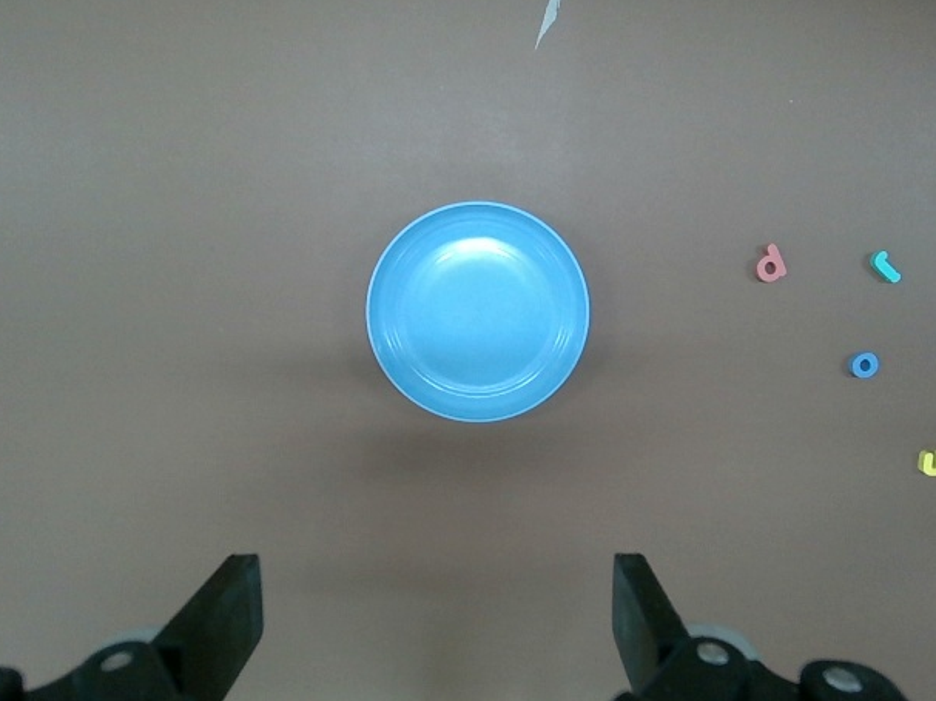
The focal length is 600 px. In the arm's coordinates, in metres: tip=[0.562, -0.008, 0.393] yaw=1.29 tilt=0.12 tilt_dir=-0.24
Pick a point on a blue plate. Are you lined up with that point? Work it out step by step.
Blue plate: at (478, 315)
Spot straight below the gripper: (463, 321)
Gap right in the image ≈ 0.014 m
Gap up in the image ≈ 0.005 m
Image right, in the arm's axes = (cos(yaw), sin(yaw)) = (cos(1.29), sin(1.29)) = (0.277, 0.961)
Image up, in the arm's axes = (-sin(yaw), cos(yaw)) = (-0.961, 0.277)
Move = gap right * image right + gap up * image up = 0.014 * (0.277, 0.961) + 0.005 * (-0.961, 0.277) = (-0.001, 0.015) m
Target = tip + move = (0.562, -0.008) + (-0.001, 0.015) = (0.561, 0.007) m
Distance to move = sqrt((-0.001)^2 + 0.015^2) = 0.015 m
Lined up (within 0.02 m)? 0.015 < 0.02, so yes
